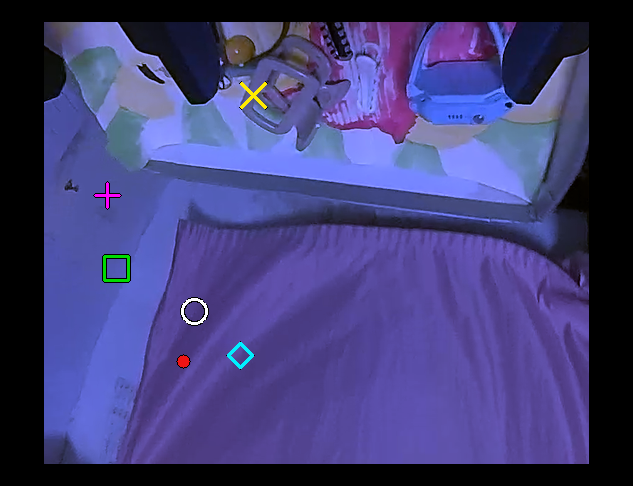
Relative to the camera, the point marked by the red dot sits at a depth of 116.2 centimetres.
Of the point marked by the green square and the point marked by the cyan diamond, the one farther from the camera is the point marked by the green square.
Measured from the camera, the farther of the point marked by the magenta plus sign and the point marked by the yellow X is the point marked by the magenta plus sign.
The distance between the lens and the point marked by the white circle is 124.8 centimetres.
